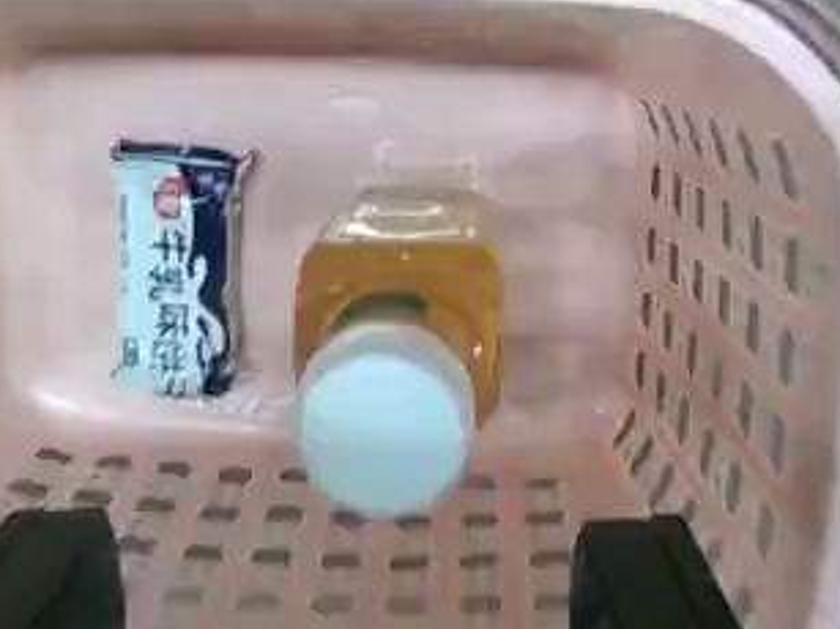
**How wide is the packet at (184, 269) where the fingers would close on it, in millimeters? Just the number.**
40

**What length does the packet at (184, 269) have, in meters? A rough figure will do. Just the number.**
0.09

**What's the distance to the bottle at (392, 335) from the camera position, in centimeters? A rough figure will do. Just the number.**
24

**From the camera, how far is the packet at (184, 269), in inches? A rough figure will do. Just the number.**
14

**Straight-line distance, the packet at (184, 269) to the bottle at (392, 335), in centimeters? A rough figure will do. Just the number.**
15

